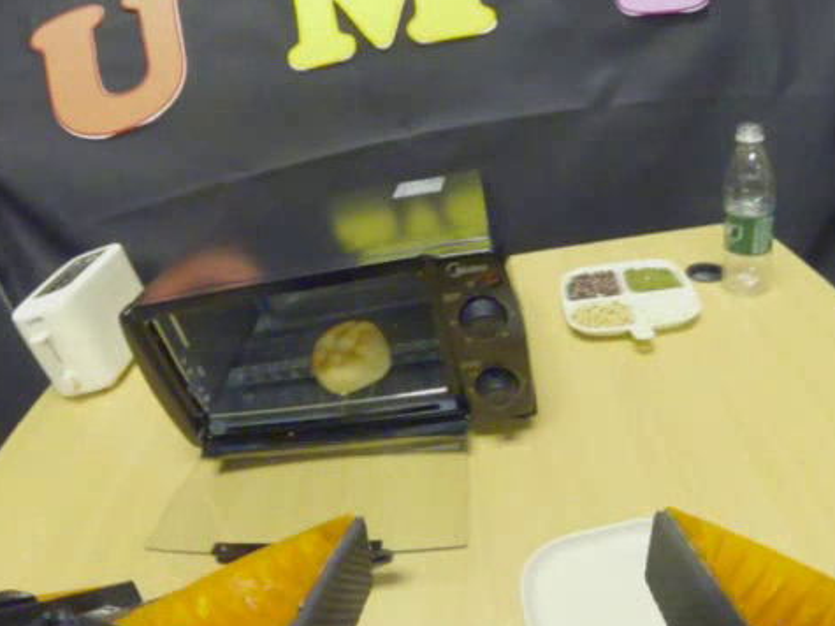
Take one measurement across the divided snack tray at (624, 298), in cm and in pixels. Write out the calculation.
True size ≈ 15.9 cm
Edges: (562, 307), (697, 294)
Size in the image = √((697 - 562)² + (307 - 294)²) = 136 px
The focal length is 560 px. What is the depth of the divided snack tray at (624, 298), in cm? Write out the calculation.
Distance = focal length · true size / size in the image = 560 · 15.9 / 136 = 65.5 cm
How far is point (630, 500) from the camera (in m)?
0.403
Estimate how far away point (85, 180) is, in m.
0.761
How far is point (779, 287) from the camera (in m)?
0.628
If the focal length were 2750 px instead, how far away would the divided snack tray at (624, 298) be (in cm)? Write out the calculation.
Distance = focal length · true size / size in the image = 2750 · 15.9 / 136 = 321.5 cm
